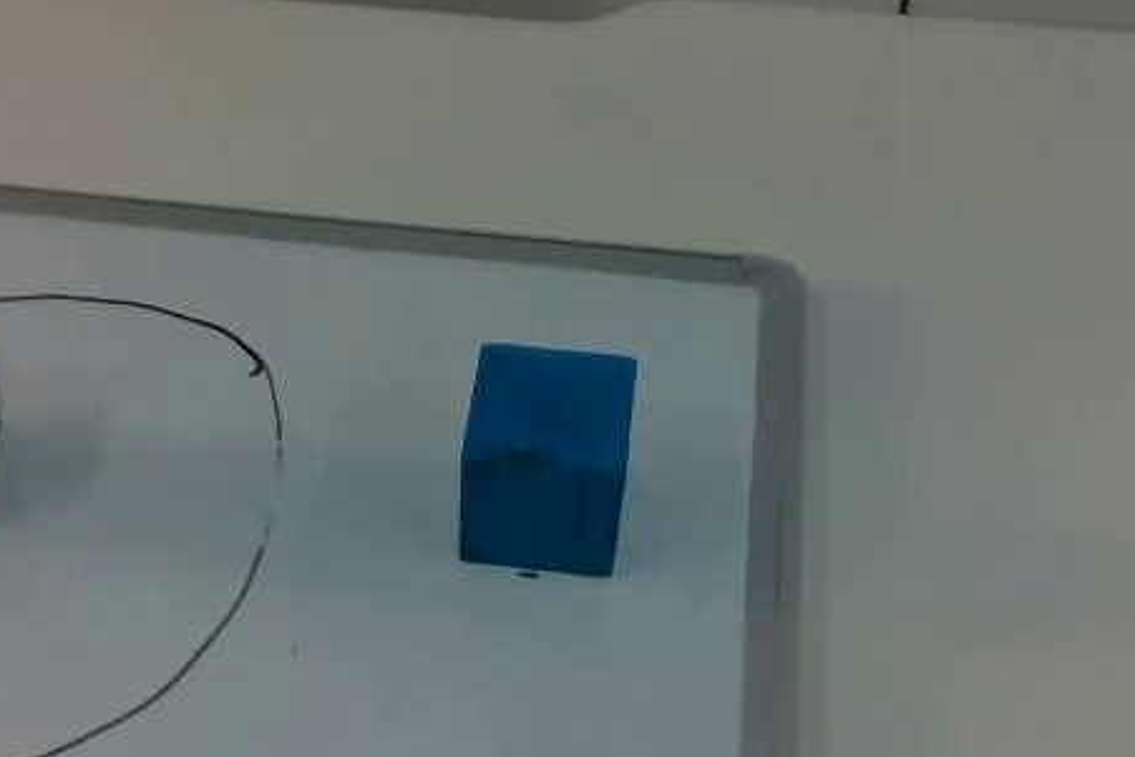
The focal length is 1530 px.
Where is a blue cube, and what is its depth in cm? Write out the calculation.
Position in the image: (547, 456)
Endpoints: (531, 574), (557, 349)
Size in the image = sqrt((557 - 531)^2 + (574 - 349)^2) = 226 px
Actual size ≈ 7.1 cm
Depth = focal length * actual size / size in the image = 1530 * 7.1 / 226 = 48.1 cm
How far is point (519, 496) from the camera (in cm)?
45.7
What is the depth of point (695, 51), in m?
0.686
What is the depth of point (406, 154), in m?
0.631
